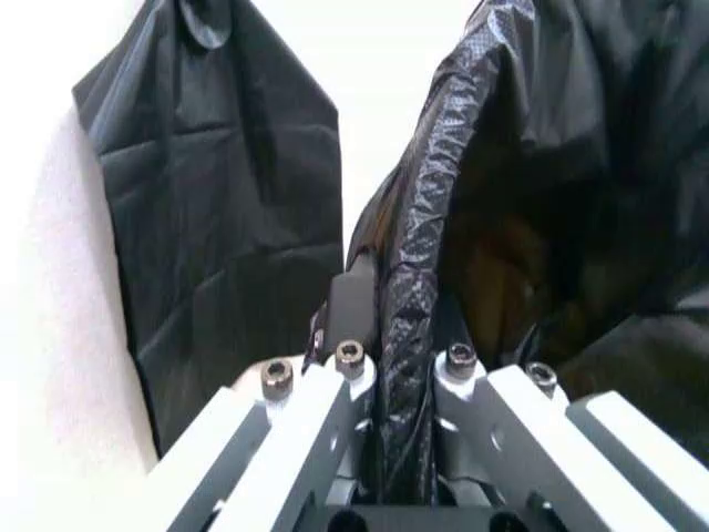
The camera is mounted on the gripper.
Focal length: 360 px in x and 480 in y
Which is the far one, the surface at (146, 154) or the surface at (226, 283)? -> the surface at (226, 283)
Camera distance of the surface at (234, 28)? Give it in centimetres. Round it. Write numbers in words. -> thirty-eight centimetres
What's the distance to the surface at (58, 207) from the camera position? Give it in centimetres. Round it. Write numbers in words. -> thirty centimetres
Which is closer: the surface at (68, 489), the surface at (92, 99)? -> the surface at (92, 99)
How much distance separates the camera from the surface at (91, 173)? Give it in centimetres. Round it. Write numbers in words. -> thirty-one centimetres
